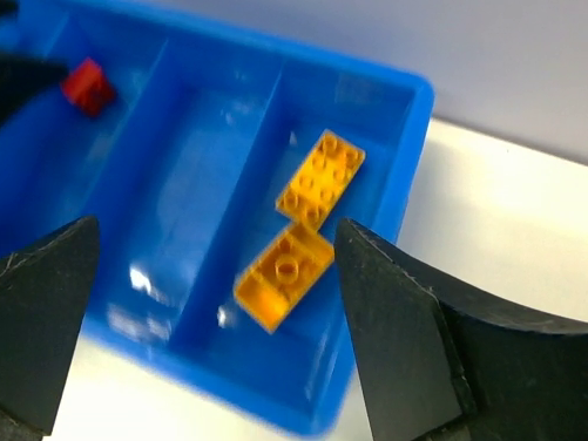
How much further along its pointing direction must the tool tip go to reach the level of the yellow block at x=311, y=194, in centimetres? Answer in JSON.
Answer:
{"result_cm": 10.2}
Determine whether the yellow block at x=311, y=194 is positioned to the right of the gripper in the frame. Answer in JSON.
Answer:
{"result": true}
